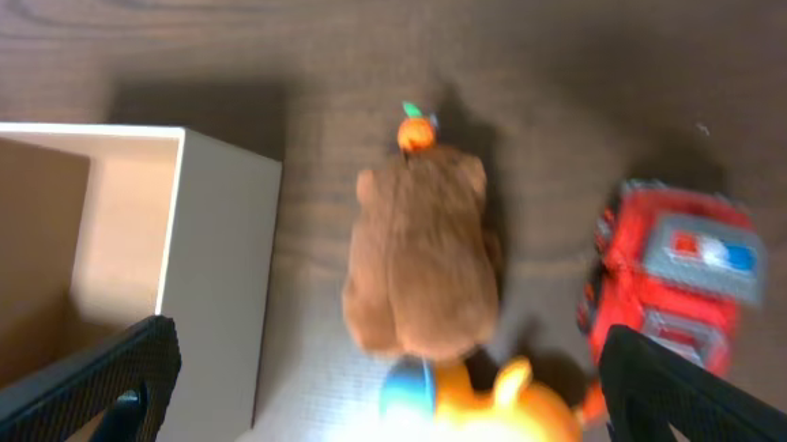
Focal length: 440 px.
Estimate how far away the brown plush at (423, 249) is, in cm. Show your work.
Real span ≈ 10.5 cm
Edge pixels: (418, 355), (428, 149)
Apparent span = √((428 − 418)² + (355 − 149)²) = 206 px
Distance from the camera = focal length × real span / apparent span = 440 × 10.5 / 206 = 22.4 cm
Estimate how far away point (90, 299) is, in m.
0.348
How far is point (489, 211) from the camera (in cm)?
27.2
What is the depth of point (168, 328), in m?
0.093
